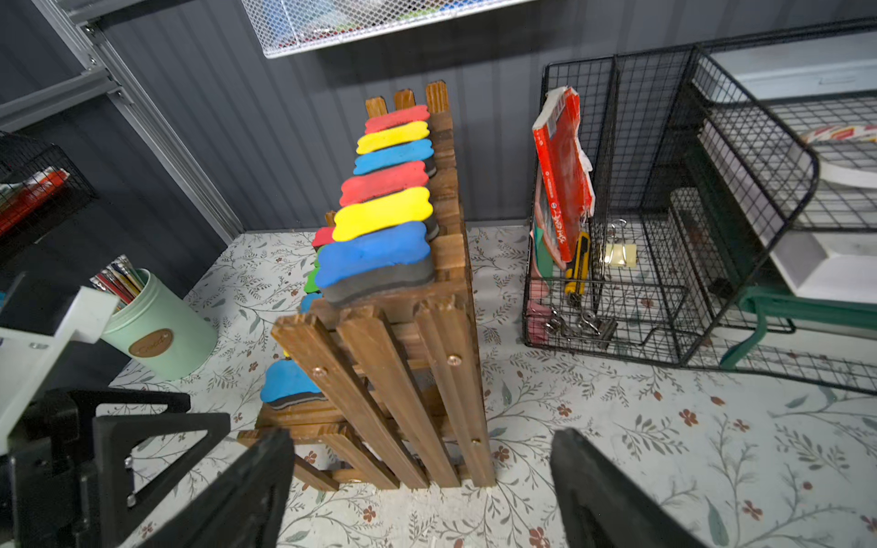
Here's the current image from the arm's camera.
Q1. Quick check: fingertips to the yellow eraser at pixel <412, 132>, along the approach axis, how far? Use centimeters.
A1. 26.0 cm.

Q2. pointing line of jaws within 4.6 cm of the yellow eraser at pixel <412, 132>
(Y/N)
A2. N.

